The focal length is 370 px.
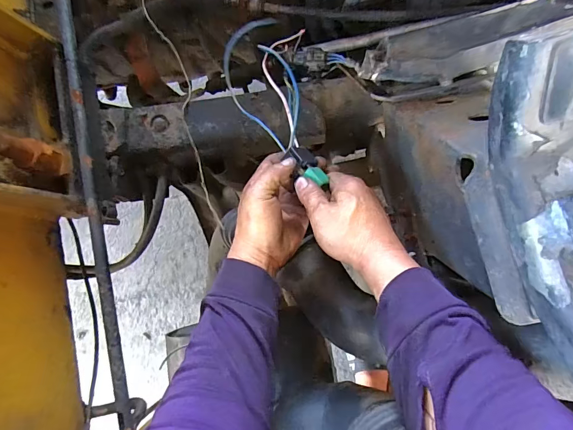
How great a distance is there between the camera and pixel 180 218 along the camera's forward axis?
1.147 m

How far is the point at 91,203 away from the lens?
40.5cm

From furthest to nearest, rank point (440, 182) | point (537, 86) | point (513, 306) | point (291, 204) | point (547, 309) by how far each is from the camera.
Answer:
point (291, 204), point (440, 182), point (513, 306), point (547, 309), point (537, 86)

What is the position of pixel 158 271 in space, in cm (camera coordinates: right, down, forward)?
(-40.5, 17.7, 116.1)

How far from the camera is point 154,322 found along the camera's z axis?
114.4cm

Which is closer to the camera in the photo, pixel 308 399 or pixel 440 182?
pixel 440 182

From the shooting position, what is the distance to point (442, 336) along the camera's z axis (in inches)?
10.75

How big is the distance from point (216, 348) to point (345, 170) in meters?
0.427

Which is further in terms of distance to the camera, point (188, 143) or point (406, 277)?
point (188, 143)

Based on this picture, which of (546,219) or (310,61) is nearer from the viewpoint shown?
(546,219)

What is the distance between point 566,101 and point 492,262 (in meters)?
0.115

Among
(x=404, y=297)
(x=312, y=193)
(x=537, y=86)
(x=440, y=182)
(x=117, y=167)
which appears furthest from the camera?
(x=117, y=167)

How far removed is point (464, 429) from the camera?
0.782ft

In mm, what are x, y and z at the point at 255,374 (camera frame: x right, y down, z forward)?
(-28, 145, 333)

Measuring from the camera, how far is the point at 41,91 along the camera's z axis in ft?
1.436

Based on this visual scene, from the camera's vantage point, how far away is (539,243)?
23.0 cm

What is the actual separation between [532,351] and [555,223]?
0.109 metres

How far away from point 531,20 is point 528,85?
222 mm

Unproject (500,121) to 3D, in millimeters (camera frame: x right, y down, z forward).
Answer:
(136, -59, 233)

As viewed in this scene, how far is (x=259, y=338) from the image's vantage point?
1.149 ft

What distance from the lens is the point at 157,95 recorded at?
672 millimetres

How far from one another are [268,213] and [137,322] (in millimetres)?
924

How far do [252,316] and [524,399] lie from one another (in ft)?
0.734
